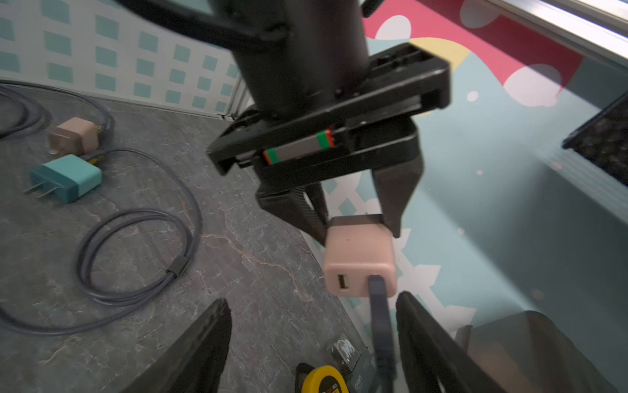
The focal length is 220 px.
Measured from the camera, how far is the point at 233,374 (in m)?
0.239

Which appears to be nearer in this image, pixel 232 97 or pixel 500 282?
pixel 500 282

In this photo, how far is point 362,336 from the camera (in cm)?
38.1

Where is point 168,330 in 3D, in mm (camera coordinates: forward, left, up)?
(233, 150, -139)

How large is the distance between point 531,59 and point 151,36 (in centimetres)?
59.7

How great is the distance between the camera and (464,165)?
0.289 meters

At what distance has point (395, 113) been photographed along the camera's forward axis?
3.19 inches

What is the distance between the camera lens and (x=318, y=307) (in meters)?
0.348

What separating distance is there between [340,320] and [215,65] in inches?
22.55

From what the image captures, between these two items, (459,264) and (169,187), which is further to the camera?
(169,187)

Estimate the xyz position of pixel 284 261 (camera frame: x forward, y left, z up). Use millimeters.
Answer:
(370, 41, -111)

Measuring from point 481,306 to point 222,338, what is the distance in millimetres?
336

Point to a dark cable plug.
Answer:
(376, 289)

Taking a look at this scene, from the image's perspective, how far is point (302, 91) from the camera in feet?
0.264

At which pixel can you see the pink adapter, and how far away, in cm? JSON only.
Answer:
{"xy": [357, 258], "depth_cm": 12.0}

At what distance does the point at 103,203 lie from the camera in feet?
0.914

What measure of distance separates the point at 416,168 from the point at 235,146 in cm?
7.5

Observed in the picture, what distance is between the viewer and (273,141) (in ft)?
0.294
